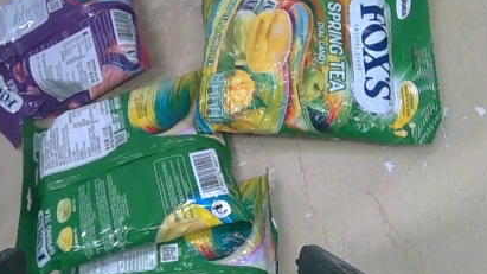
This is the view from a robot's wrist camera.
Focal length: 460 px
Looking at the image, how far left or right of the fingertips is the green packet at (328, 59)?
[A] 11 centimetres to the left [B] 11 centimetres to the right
[B]
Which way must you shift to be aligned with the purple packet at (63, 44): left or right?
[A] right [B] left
[B]
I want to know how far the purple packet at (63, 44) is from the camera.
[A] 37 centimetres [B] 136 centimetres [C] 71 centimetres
[A]
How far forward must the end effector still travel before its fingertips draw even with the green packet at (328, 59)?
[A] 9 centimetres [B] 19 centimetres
[B]
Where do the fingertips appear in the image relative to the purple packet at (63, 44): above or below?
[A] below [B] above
[A]
